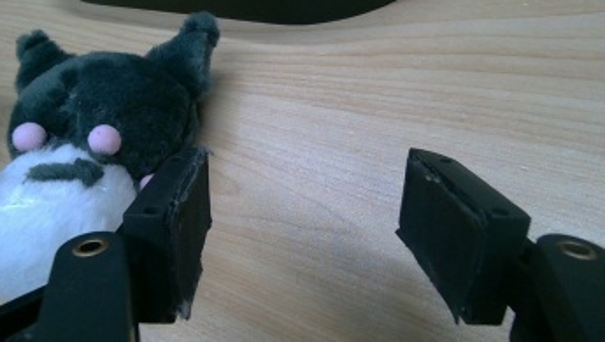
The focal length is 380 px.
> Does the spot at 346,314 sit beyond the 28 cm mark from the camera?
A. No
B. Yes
A
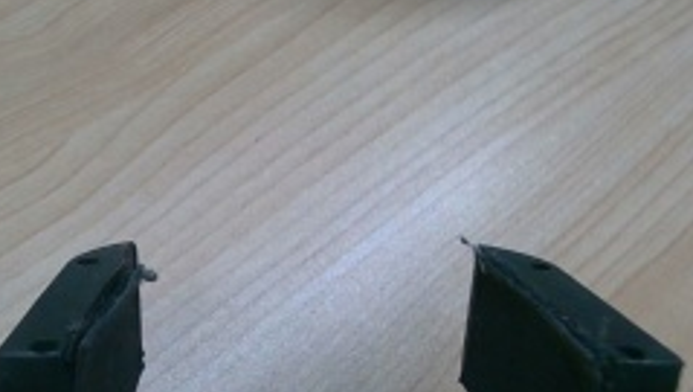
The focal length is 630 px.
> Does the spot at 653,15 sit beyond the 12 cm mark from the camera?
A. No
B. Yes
B
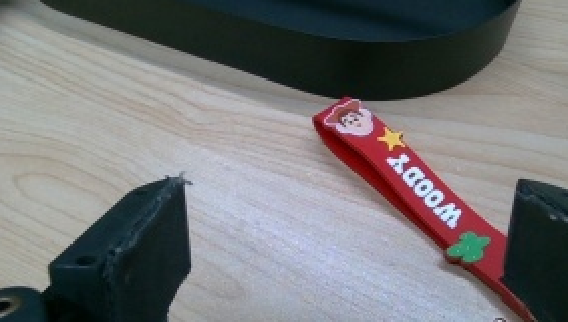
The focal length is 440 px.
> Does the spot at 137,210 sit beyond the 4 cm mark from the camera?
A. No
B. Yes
B
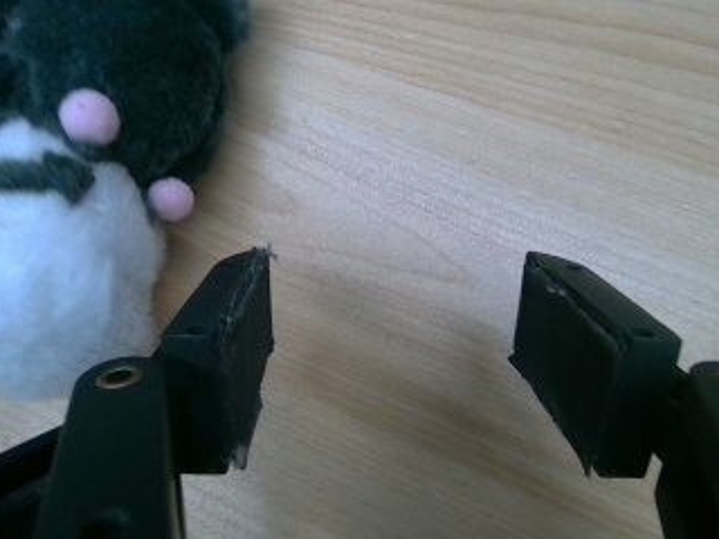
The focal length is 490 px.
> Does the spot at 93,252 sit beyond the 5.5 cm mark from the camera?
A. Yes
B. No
A
